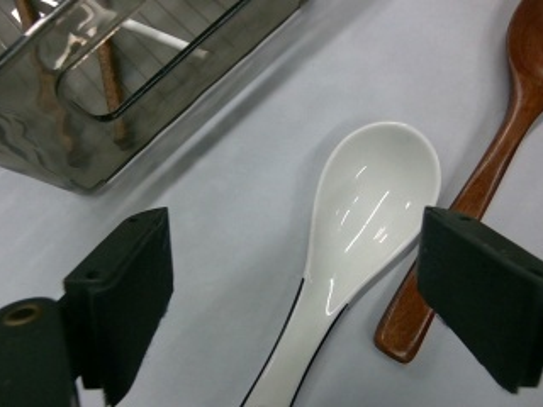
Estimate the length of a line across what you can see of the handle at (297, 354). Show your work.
Actual size ≈ 1.3 cm
Edge pixels: (276, 344), (310, 361)
Size in the image = √((310 − 276)² + (361 − 344)²) = 38 px
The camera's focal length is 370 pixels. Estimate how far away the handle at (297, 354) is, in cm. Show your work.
Depth = focal length × actual size ÷ size in the image = 370 × 1.3 ÷ 38 = 12.7 cm
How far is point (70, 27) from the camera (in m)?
0.101
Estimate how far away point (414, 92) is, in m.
0.159
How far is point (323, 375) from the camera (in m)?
0.138
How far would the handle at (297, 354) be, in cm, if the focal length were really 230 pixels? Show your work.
Depth = focal length × actual size ÷ size in the image = 230 × 1.3 ÷ 38 = 7.9 cm
